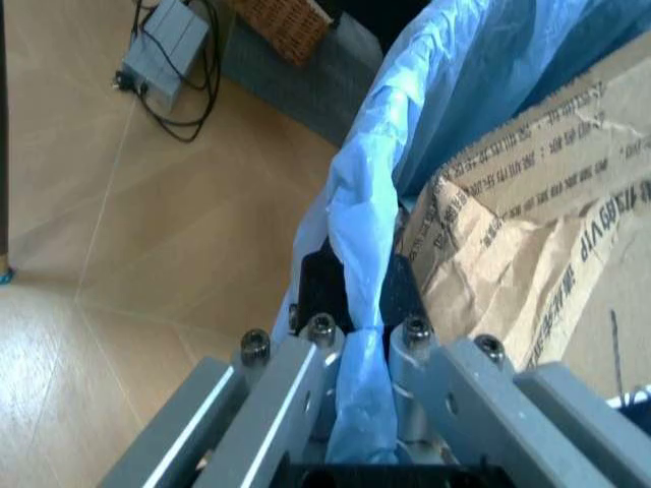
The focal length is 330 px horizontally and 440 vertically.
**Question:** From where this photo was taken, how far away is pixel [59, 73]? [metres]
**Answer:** The range from the camera to pixel [59, 73] is 0.785 m.

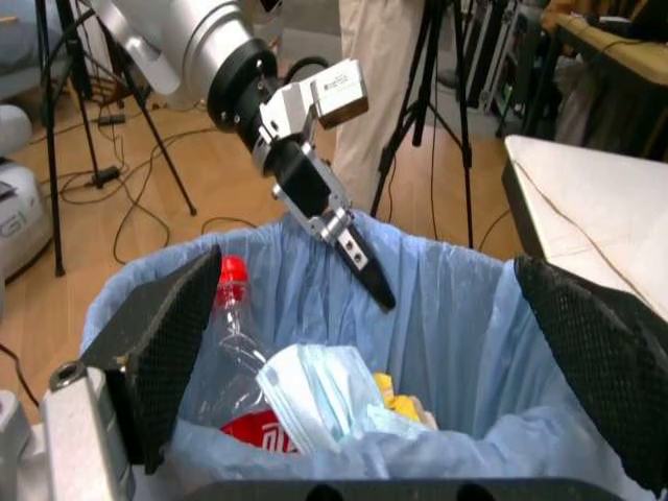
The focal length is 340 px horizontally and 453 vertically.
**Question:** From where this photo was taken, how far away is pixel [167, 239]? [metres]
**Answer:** The range from the camera to pixel [167, 239] is 1.602 m.

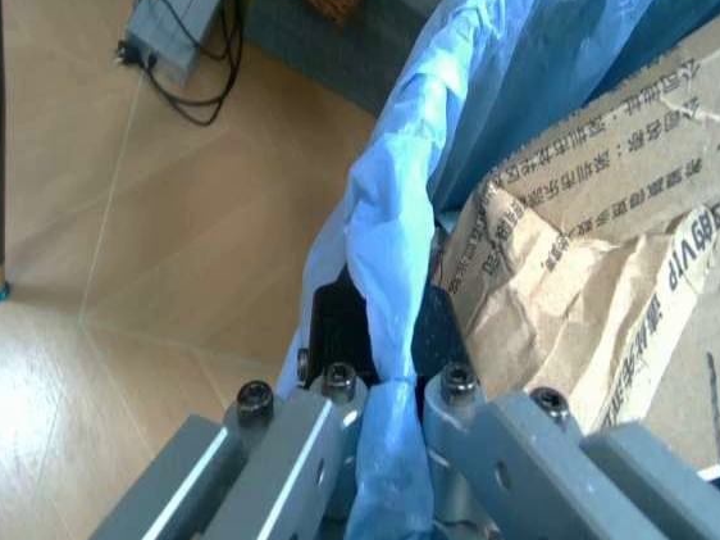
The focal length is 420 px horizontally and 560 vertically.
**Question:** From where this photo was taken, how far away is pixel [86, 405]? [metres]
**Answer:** The range from the camera to pixel [86, 405] is 0.668 m.

